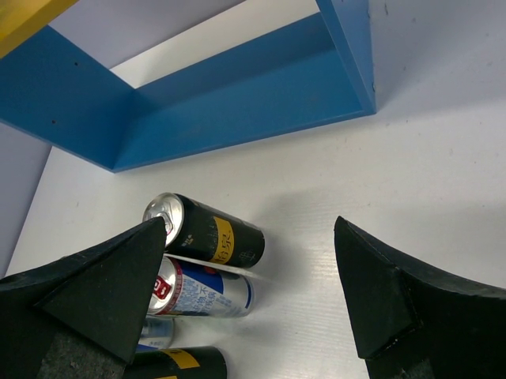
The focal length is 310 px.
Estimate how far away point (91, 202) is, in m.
0.632
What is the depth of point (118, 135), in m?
0.631
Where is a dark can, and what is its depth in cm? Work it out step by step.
Location: (202, 233)
Edge pixels: (193, 257), (213, 208)
Span in the image = √((213 - 193)² + (257 - 208)²) = 53 px
Real span ≈ 5.1 cm
Distance from the camera = focal length · real span / span in the image = 310 · 5.1 / 53 = 29.8 cm
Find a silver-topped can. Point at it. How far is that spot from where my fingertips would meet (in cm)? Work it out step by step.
Where the fingertips would meet: pixel (248, 226), depth ≈ 14.9 cm
Silver-topped can: pixel (188, 288), depth ≈ 28.1 cm
Ahead = object depth - fingertip depth = 28.1 - 14.9 = 13.2 cm
Right of the fingertips ≈ -5.9 cm
Down from the fingertips ≈ 7.3 cm
Total distance = √(ahead² + right² + down²) = √(13.2² + (-5.9)² + 7.3²) = 16.2 cm
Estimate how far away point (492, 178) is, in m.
0.289
